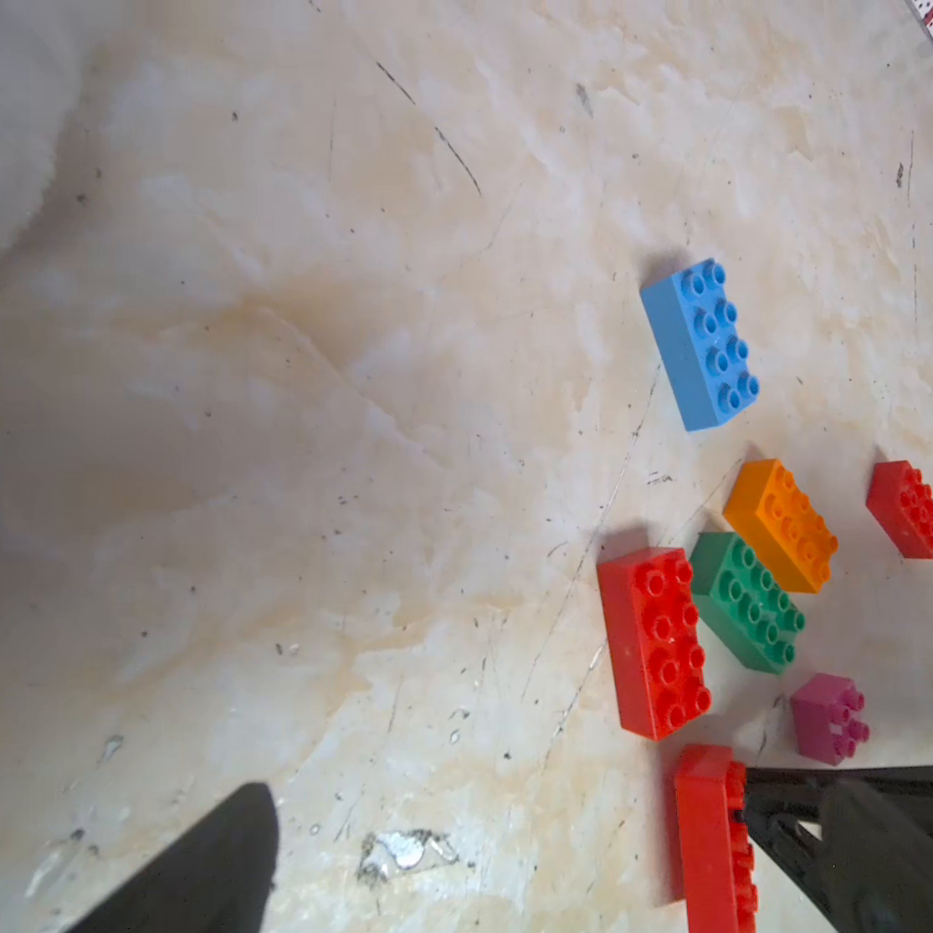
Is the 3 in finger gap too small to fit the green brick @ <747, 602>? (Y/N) N
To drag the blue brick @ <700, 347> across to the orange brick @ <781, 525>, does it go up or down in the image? Down
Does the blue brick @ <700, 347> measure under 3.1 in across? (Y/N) Y
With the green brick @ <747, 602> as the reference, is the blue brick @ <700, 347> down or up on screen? Up
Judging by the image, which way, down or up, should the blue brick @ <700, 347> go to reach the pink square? Down
